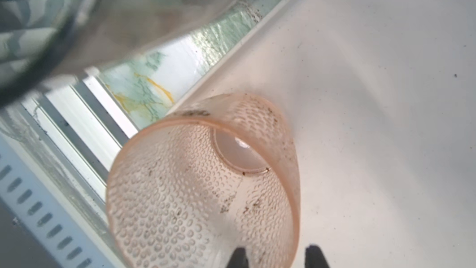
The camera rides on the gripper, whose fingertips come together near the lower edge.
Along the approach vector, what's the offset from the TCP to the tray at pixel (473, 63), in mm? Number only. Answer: 86
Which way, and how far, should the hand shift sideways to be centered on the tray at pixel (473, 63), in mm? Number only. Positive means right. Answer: +106
